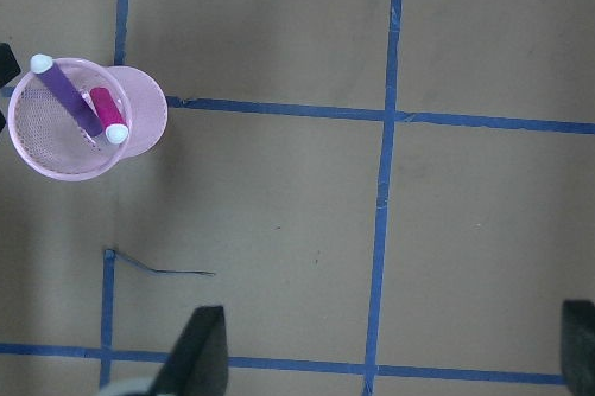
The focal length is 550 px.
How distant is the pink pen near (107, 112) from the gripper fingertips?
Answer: Estimated at 318 mm.
